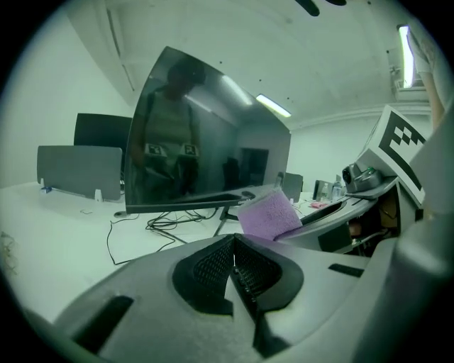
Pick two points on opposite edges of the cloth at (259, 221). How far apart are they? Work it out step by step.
True span: about 6.3 cm
Opposite edges: (243, 231), (291, 205)
Span in the image = sqrt((291 - 243)^2 + (231 - 205)^2) = 55 px
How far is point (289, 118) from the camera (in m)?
3.213
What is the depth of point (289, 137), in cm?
49.9
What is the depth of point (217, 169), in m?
0.264
